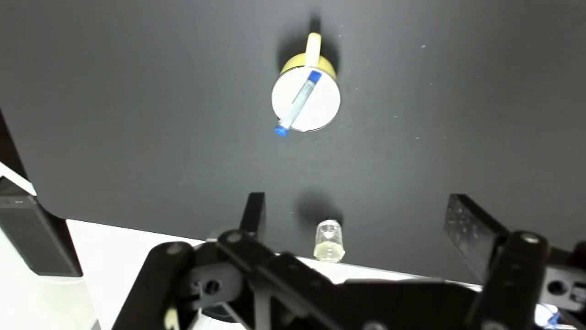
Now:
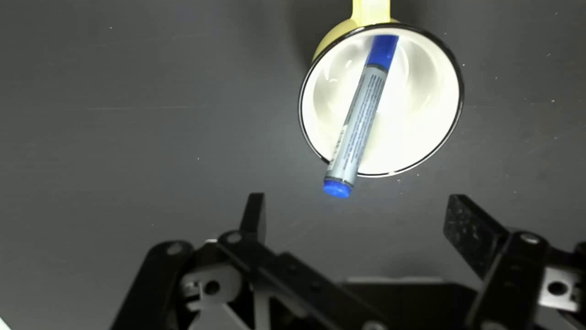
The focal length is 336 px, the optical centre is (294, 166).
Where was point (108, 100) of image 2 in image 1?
[169, 56]
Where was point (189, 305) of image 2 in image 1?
on the gripper
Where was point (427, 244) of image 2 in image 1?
[331, 180]
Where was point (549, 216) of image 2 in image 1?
[395, 175]
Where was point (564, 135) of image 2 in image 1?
[405, 132]
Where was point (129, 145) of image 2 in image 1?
[172, 85]
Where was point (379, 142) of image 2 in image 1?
[309, 112]
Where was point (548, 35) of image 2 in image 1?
[401, 80]
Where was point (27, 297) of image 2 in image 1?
[62, 171]
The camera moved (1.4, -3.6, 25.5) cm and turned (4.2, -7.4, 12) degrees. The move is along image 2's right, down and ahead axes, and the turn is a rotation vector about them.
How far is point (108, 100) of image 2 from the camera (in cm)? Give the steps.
Match in image 1: (169, 56)
Lens distortion: small
Corrected for the turn = (169, 56) rotated by (-4.2, 7.4, -12) degrees = (202, 109)
Disparity in x = 202 - 108 = 94 px
Pixels from centre = 202 - 294 = -92 px
Depth = (focal length * move right - pixels from centre * move ahead) / disparity = (336 * 1.4 - (-92) * 25.5) / 94 = (470.4 - (-2346)) / 94 = 2816.4 / 94 = 30.0 cm
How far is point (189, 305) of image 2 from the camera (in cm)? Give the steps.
Match in image 1: it moves with the camera, so can't triangulate
Depth by eye ~ 10.9 cm
